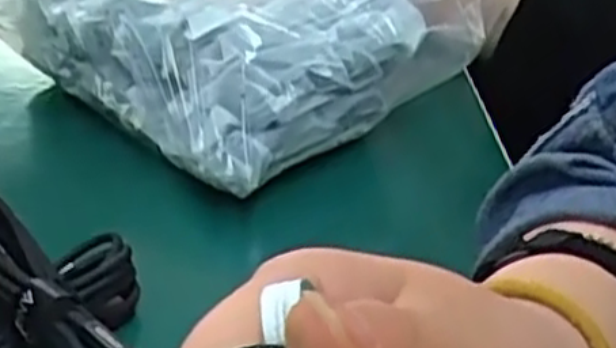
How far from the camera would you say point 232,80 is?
1.480 feet

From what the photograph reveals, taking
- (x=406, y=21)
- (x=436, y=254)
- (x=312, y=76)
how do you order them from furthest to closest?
(x=436, y=254) → (x=406, y=21) → (x=312, y=76)

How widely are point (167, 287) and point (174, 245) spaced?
27mm

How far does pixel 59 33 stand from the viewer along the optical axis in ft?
1.73

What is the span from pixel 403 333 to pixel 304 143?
324mm

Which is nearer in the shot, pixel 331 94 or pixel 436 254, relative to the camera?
pixel 331 94

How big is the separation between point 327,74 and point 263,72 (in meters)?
0.04

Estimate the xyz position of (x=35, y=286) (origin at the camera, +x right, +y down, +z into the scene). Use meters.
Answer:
(-0.093, 0.038, 0.322)

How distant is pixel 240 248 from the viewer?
1.622ft

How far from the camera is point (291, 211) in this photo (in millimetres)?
503

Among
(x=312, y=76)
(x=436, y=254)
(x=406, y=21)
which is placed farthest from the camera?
(x=436, y=254)

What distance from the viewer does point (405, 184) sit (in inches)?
21.95

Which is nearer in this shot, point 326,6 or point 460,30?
point 326,6

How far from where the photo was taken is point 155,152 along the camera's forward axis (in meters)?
0.48

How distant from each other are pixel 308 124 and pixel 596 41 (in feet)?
0.75

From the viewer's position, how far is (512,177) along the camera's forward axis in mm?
364

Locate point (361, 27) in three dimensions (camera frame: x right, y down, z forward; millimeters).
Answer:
(28, -78, 503)

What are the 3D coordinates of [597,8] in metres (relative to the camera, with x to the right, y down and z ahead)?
(0.182, -0.104, 0.597)

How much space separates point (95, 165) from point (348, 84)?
0.478 feet

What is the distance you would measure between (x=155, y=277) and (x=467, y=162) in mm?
210

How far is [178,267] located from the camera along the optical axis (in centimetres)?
50.3

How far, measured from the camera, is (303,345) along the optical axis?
0.455ft

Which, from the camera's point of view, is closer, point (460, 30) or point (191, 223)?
point (191, 223)
